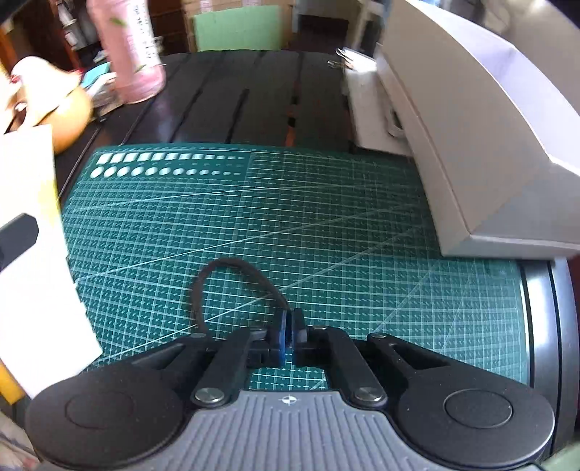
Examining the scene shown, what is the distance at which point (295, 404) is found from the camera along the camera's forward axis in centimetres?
5.4

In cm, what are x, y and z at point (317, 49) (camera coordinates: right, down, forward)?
(16.3, -122.3, 127.9)

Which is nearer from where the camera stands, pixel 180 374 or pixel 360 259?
pixel 180 374

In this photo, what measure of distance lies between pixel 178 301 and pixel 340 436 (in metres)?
0.172

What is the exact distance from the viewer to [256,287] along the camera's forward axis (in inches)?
7.73

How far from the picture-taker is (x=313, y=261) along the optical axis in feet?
0.676

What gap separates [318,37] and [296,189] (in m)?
1.782

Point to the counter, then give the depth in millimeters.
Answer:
(225,98), 290 millimeters

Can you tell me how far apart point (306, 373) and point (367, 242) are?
113mm

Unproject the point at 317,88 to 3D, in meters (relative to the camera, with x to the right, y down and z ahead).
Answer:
(0.036, -0.215, 0.306)

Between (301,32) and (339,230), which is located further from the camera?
(301,32)

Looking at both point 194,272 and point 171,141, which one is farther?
point 171,141

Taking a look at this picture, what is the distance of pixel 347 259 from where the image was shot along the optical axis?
0.208m

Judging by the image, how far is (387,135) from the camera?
266 mm

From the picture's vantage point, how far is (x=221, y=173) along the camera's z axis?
0.236 m

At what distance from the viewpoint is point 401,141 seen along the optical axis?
0.856 feet

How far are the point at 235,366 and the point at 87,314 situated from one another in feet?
0.632

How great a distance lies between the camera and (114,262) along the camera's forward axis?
0.197 metres
